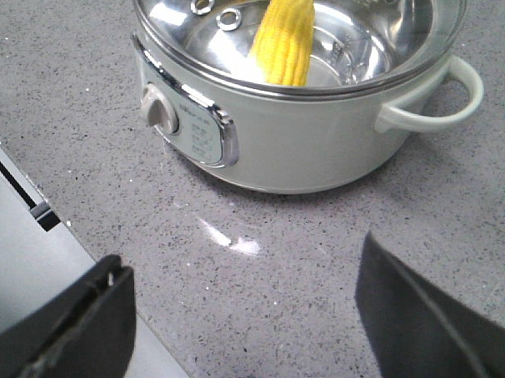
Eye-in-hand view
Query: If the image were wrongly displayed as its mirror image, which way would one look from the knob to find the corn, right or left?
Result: Left
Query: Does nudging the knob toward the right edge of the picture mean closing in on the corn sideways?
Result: Yes
